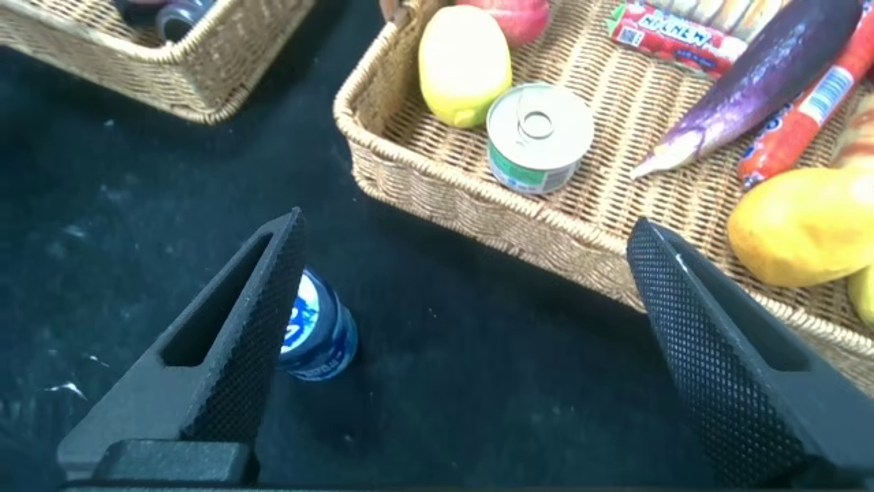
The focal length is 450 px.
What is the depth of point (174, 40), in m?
0.310
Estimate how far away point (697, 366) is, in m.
0.093
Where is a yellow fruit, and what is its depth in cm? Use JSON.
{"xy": [802, 219], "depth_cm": 23.1}
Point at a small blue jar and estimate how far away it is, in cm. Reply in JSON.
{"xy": [320, 343], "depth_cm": 20.2}
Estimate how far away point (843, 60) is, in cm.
29.0
